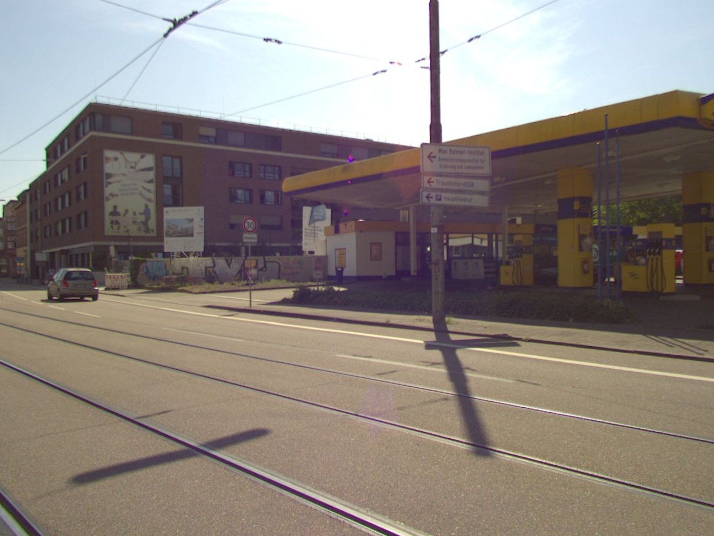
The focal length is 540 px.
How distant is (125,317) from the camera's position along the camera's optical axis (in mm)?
17363

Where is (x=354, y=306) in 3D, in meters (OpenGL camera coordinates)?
(-0.10, -1.33, -19.16)

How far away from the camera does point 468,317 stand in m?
14.7

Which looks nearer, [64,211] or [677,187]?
[677,187]

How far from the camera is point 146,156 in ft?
180

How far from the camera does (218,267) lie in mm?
37357

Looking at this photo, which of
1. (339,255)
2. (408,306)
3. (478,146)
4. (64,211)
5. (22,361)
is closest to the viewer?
(22,361)

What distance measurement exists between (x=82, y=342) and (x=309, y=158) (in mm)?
56897

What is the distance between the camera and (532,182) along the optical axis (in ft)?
80.0

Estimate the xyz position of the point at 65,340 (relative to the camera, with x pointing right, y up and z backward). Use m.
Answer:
(-6.22, -1.50, -11.24)

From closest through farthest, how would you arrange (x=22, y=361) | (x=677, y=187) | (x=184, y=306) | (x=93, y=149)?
(x=22, y=361) → (x=184, y=306) → (x=677, y=187) → (x=93, y=149)

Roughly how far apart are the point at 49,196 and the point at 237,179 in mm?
27626

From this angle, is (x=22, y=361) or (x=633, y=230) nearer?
(x=22, y=361)

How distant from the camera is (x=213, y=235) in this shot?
58.8 m

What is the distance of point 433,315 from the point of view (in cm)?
1562

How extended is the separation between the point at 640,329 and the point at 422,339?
4614 mm

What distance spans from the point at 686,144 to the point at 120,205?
49.9 metres

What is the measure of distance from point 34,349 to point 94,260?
4525cm

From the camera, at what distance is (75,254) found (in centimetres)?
5779

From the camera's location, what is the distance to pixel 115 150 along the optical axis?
53110 millimetres

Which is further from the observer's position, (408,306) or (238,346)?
(408,306)

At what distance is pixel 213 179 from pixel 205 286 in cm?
2911

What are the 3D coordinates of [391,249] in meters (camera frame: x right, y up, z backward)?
(2.01, 1.09, -32.82)
